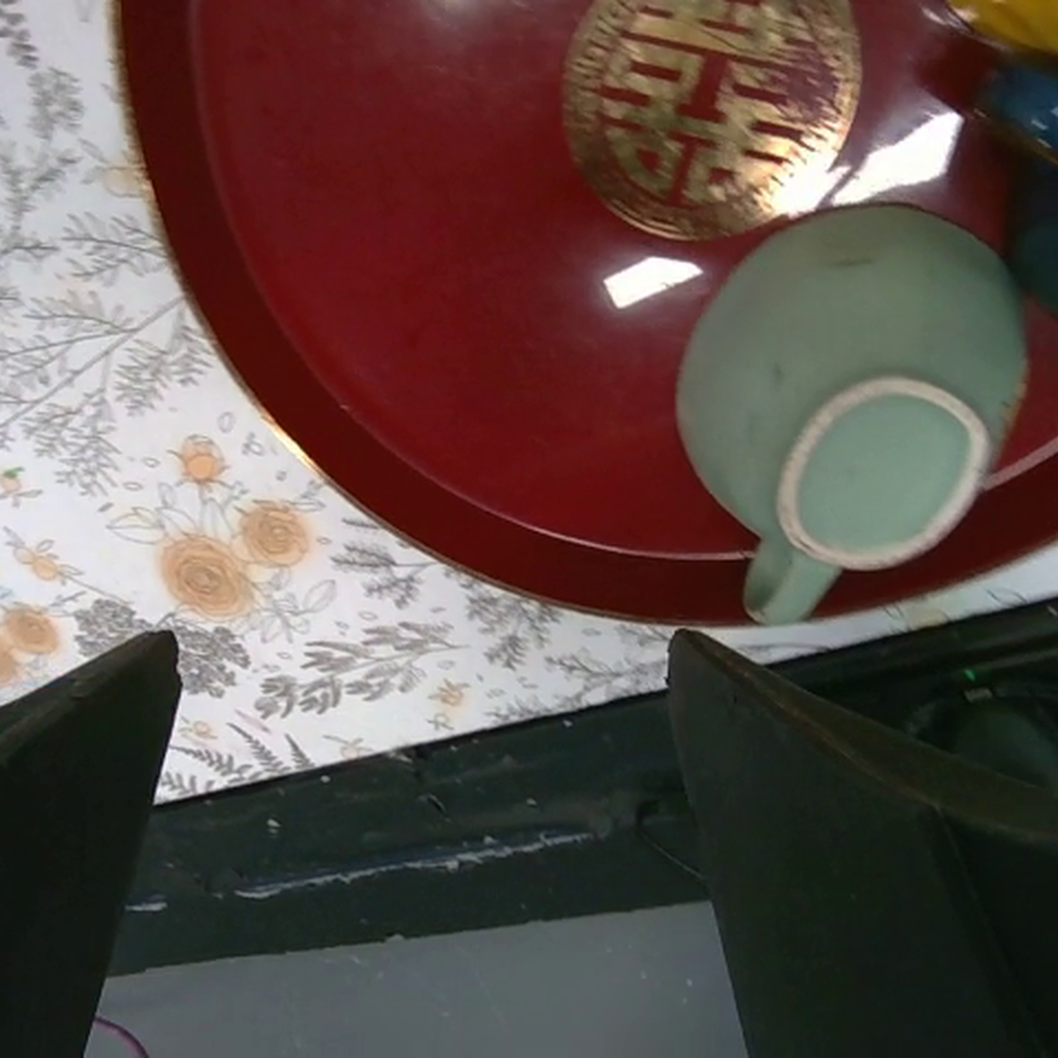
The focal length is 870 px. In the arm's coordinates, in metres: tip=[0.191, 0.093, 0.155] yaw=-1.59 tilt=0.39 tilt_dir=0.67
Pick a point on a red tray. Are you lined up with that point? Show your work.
Red tray: pixel (415, 192)
Spot straight below the gripper: (543, 357)
Gap right in the image ≈ -0.040 m
Gap up in the image ≈ 0.046 m
Image right, in the arm's axes = (cos(yaw), sin(yaw)) = (cos(-1.59), sin(-1.59)) = (-0.019, -1.000)
Image up, in the arm's axes = (-sin(yaw), cos(yaw)) = (1.000, -0.019)
Move = gap right × image right + gap up × image up = -0.040 × (-0.019, -1.000) + 0.046 × (1.000, -0.019) = (0.047, 0.039) m
Goal = tip + move = (0.191, 0.093) + (0.047, 0.039) = (0.238, 0.132) m
Length of the move = √(0.047² + 0.039²) = 0.061 m
Lined up (within 0.02 m)? 0.061 ≥ 0.02, so no
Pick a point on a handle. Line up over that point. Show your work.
Handle: pixel (787, 583)
Spot straight below the gripper: (543, 357)
Gap right in the image ≈ 0.076 m
Gap up in the image ≈ -0.039 m
Image right, in the arm's axes = (cos(yaw), sin(yaw)) = (cos(-1.59), sin(-1.59)) = (-0.019, -1.000)
Image up, in the arm's axes = (-sin(yaw), cos(yaw)) = (1.000, -0.019)
Move = gap right × image right + gap up × image up = 0.076 × (-0.019, -1.000) + (-0.039) × (1.000, -0.019) = (-0.040, -0.075) m
Goal = tip + move = (0.191, 0.093) + (-0.040, -0.075) = (0.151, 0.018) m
Length of the move = √((-0.040)² + (-0.075)²) = 0.085 m
Already lined up (within 0.02 m)? 0.085 ≥ 0.02, so no
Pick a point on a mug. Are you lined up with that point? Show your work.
Mug: pixel (851, 384)
Spot straight below the gripper: (543, 357)
Gap right in the image ≈ 0.075 m
Gap up in the image ≈ 0.023 m, ignoring height (the point only appears below the landing spot because of the viewpoint)
Image right, in the arm's axes = (cos(yaw), sin(yaw)) = (cos(-1.59), sin(-1.59)) = (-0.019, -1.000)
Image up, in the arm's axes = (-sin(yaw), cos(yaw)) = (1.000, -0.019)
Move = gap right × image right + gap up × image up = 0.075 × (-0.019, -1.000) + 0.023 × (1.000, -0.019) = (0.022, -0.075) m
Goal = tip + move = (0.191, 0.093) + (0.022, -0.075) = (0.213, 0.018) m
Length of the move = √(0.022² + (-0.075)²) = 0.078 m
Lined up (within 0.02 m)? 0.078 ≥ 0.02, so no
